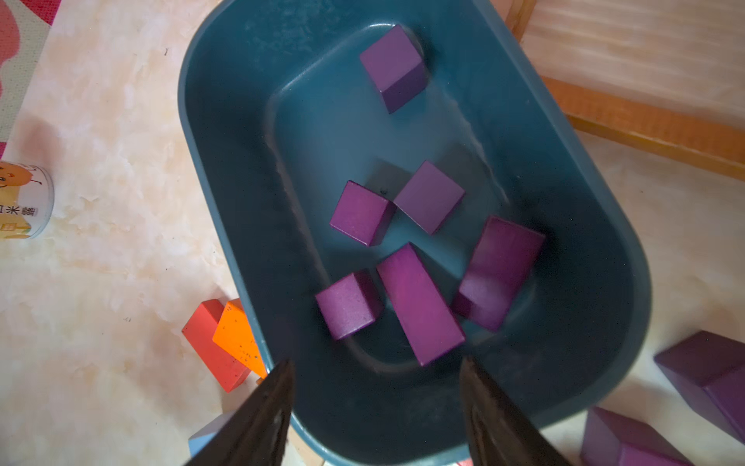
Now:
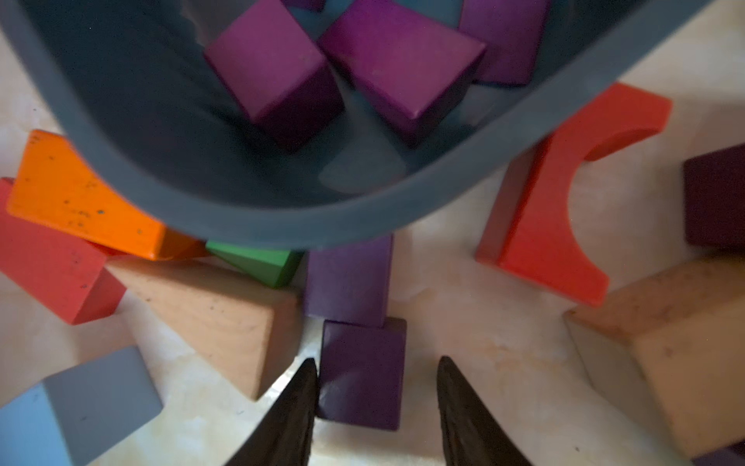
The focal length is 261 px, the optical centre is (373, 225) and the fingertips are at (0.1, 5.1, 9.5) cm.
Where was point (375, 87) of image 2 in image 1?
[401, 324]
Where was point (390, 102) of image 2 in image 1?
[409, 344]
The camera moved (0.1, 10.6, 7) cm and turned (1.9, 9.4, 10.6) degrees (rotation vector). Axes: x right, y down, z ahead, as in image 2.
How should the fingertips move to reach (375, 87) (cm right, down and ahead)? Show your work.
Same point in image 1: (401, 324)
Lens distortion: small, but non-square pixels can throw off triangulation
Depth ≈ 9.0 cm
Right of the camera ≈ 0.1 cm
Down from the camera ≈ -4.4 cm
Offset = (right, down, depth) - fingertips = (0.1, -4.4, 9.0) - (0.1, 5.1, 9.5) = (0.0, -9.5, -0.5) cm
Is that point where the fingertips would close? no
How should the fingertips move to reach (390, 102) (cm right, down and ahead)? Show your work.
Same point in image 1: (409, 344)
Lens distortion: small, but non-square pixels can throw off triangulation
Depth ≈ 8.7 cm
Right of the camera ≈ 0.6 cm
Down from the camera ≈ -3.8 cm
Offset = (right, down, depth) - fingertips = (0.6, -3.8, 8.7) - (0.1, 5.1, 9.5) = (0.5, -8.9, -0.8) cm
Is that point where the fingertips would close? no
